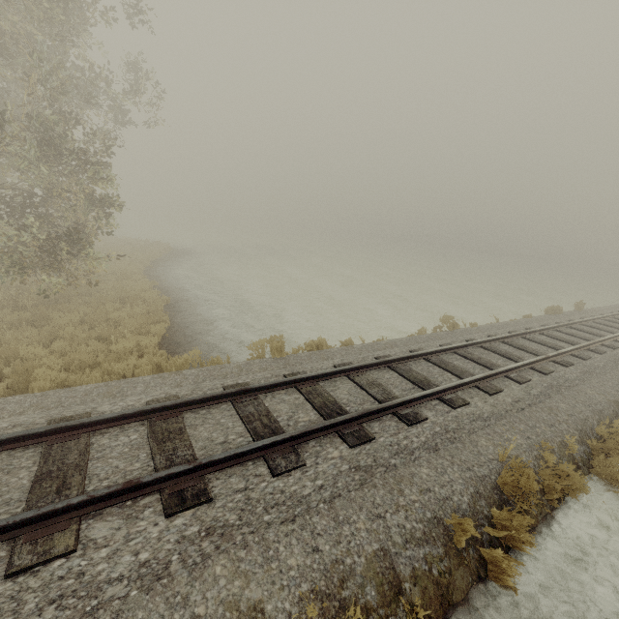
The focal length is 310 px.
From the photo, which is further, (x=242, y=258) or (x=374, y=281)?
(x=242, y=258)

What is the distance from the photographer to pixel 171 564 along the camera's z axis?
3324 mm

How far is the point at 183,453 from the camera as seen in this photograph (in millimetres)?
4590

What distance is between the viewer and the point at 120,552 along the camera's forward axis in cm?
329

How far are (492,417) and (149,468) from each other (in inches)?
259

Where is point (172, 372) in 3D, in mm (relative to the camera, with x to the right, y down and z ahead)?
(-3126, 1447, 7070)

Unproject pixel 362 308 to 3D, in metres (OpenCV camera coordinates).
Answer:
(2.96, -0.08, 17.41)

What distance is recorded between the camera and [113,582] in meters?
3.09

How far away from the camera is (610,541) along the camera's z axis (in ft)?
17.0

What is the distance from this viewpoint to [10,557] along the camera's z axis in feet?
10.1

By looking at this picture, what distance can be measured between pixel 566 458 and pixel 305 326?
9064mm

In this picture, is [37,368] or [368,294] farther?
[368,294]

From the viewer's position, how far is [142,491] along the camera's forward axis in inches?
153

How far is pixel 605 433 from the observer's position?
688cm

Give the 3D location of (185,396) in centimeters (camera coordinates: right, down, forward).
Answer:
(-242, 168, 602)

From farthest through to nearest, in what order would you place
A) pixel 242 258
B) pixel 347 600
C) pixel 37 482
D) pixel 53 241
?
pixel 242 258, pixel 53 241, pixel 37 482, pixel 347 600

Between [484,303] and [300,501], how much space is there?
2309 centimetres

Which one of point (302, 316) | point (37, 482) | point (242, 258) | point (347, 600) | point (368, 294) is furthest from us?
point (242, 258)

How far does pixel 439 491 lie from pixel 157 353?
295 inches

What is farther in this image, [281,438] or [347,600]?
[281,438]

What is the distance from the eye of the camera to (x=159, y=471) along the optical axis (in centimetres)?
403
